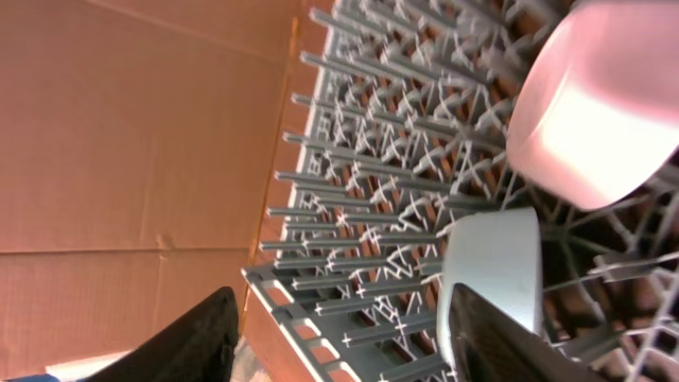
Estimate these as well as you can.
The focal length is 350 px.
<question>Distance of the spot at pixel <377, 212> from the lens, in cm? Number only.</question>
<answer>41</answer>
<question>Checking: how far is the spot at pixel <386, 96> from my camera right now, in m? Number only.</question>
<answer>0.42</answer>
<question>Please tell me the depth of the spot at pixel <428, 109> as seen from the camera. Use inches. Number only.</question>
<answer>14</answer>
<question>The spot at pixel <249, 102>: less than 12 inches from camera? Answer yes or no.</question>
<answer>no</answer>
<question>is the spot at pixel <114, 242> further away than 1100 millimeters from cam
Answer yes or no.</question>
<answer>no</answer>
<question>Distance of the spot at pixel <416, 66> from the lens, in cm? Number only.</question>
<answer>37</answer>
